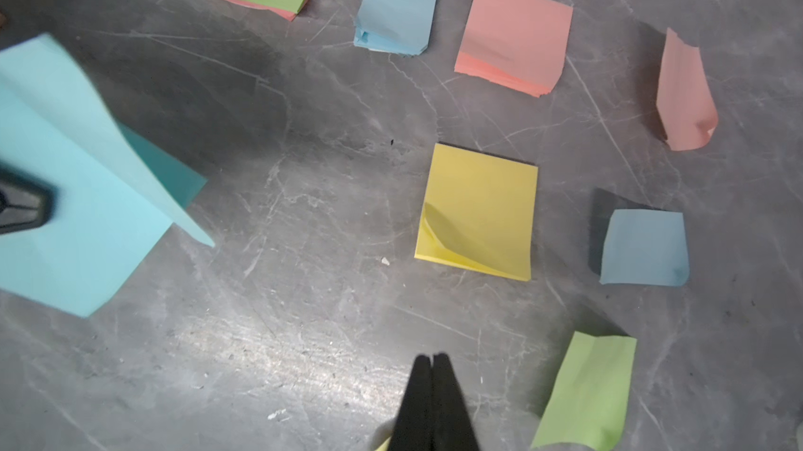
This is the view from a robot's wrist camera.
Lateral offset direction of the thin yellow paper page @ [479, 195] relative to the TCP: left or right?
right
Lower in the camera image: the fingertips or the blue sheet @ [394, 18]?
the fingertips
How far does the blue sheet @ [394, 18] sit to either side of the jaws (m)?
0.022 m left
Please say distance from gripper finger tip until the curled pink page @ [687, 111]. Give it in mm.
274 mm
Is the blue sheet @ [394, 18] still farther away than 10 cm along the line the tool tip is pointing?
yes
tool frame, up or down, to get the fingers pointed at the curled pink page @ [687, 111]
up
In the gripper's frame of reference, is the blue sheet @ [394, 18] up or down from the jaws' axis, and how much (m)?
0.090 m up
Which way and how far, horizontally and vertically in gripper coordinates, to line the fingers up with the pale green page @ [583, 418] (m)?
0.109 m right and 0.140 m down
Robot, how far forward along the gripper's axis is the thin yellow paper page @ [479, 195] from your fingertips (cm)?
13.4 cm
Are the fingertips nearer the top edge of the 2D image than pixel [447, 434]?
yes
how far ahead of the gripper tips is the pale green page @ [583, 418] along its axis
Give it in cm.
7.0 cm
